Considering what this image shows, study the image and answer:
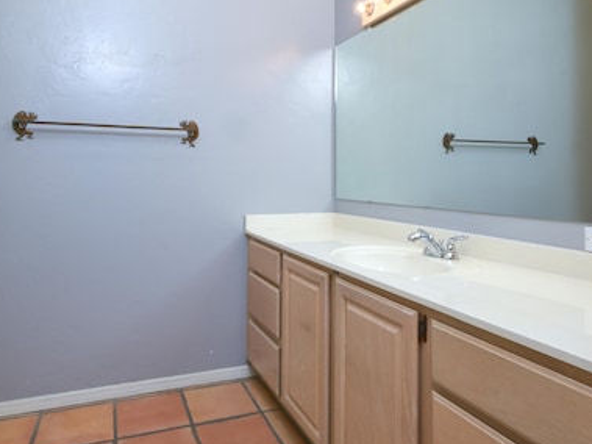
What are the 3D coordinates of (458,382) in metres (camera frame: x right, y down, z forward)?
(0.34, 0.34, 0.95)

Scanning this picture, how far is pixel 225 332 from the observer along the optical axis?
7.35ft

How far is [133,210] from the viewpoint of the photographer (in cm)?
199

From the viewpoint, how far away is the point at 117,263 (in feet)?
6.52

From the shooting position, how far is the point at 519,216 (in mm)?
1437

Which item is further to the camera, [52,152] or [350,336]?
[52,152]

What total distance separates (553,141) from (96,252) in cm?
191

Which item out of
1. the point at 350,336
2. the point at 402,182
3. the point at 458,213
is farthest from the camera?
the point at 402,182

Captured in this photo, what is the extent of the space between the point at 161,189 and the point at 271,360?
0.98m

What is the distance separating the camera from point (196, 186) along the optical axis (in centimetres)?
210

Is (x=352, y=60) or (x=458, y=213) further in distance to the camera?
(x=352, y=60)

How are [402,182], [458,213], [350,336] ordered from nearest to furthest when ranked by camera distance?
1. [350,336]
2. [458,213]
3. [402,182]

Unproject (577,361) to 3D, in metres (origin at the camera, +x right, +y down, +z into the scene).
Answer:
(0.44, 0.22, 0.71)

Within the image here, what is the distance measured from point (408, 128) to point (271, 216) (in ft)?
2.76

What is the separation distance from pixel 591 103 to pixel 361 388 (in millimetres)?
1057

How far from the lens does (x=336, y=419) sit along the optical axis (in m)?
1.43

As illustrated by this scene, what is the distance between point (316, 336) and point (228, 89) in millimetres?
1339

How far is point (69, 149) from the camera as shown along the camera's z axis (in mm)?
1840

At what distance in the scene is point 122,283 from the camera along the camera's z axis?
6.58ft

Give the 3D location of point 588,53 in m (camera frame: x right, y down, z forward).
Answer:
(0.83, -0.48, 1.22)

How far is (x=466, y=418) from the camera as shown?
0.93 m

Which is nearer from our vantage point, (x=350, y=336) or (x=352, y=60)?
(x=350, y=336)

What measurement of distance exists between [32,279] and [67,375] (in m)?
0.50
